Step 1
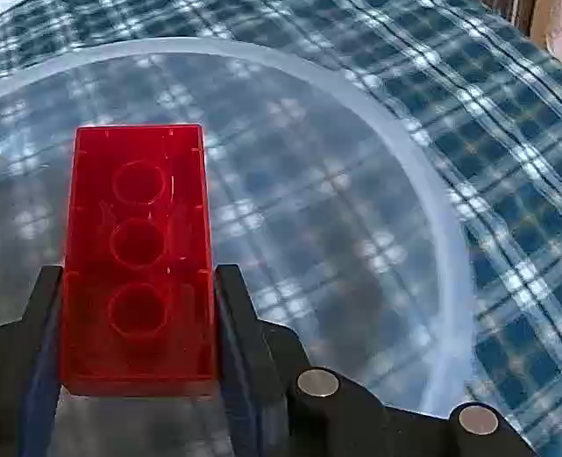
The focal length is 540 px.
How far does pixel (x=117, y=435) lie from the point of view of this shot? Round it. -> Maybe 15 centimetres.
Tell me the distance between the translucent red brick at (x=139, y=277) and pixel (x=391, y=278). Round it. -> Around 10 centimetres.
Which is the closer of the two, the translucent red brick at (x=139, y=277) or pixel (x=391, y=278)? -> Looks like the translucent red brick at (x=139, y=277).
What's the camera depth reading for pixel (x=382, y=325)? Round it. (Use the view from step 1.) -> Depth: 17 centimetres.
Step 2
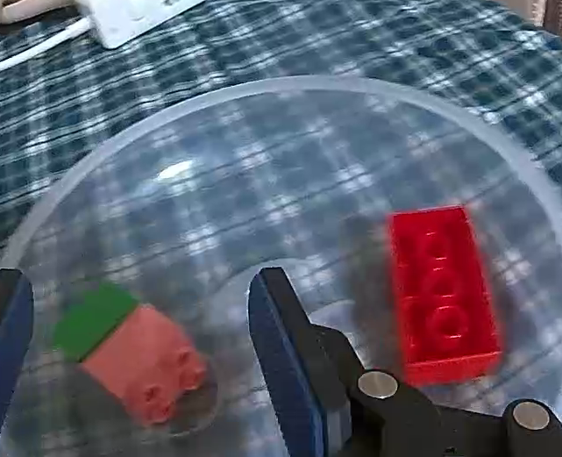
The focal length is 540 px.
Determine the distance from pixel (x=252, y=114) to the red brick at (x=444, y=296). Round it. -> roughly 13 centimetres
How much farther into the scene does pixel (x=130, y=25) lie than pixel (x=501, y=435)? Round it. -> 28 centimetres more distance.
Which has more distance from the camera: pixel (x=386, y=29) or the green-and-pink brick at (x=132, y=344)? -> Pixel (x=386, y=29) is further away.
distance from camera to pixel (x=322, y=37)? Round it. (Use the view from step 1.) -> I'd estimate 26 centimetres.
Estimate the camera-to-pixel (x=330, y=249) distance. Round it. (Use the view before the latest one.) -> About 19 centimetres from the camera.
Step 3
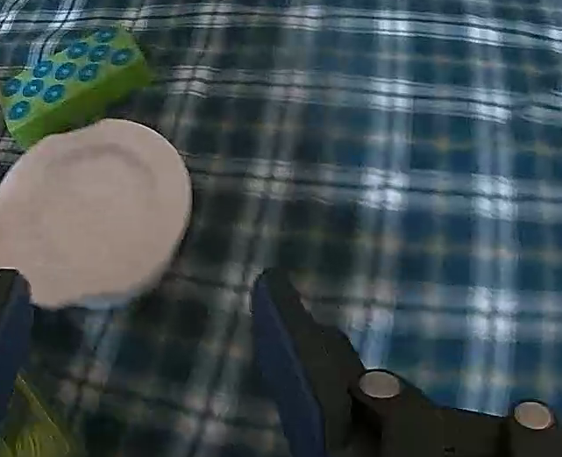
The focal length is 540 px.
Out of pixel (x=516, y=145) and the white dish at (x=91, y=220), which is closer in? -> Looks like the white dish at (x=91, y=220).
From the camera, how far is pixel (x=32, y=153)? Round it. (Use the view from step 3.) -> 16 centimetres, roughly.
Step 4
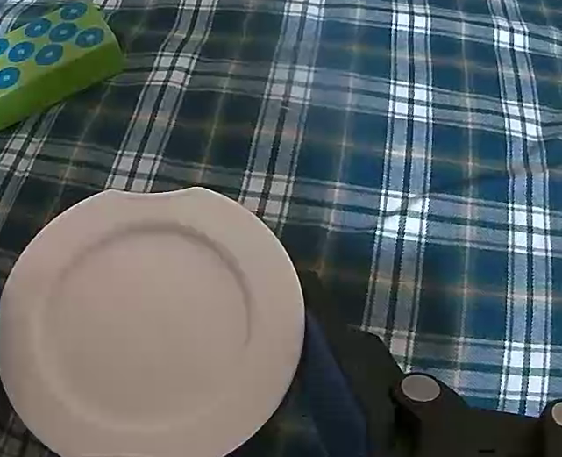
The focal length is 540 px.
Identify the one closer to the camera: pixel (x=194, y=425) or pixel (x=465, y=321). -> pixel (x=194, y=425)
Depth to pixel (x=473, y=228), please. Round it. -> Depth: 14 centimetres.
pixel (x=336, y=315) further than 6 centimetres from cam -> yes
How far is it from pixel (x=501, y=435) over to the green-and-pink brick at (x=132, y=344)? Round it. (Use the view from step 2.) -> Best guess: 13 centimetres.
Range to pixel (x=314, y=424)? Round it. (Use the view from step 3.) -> Maybe 8 centimetres.
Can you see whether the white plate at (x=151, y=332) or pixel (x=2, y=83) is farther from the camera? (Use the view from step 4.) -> Pixel (x=2, y=83) is further.
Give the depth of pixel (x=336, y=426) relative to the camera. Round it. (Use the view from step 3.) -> Estimated at 8 centimetres.
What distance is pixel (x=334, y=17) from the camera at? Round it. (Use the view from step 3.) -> 21 centimetres or so.
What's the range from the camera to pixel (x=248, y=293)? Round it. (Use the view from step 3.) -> Depth: 16 centimetres.
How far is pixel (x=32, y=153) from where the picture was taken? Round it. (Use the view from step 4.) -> Approximately 15 centimetres.
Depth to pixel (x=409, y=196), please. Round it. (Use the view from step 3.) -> About 17 centimetres from the camera.
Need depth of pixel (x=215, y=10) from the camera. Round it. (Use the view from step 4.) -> 18 centimetres.
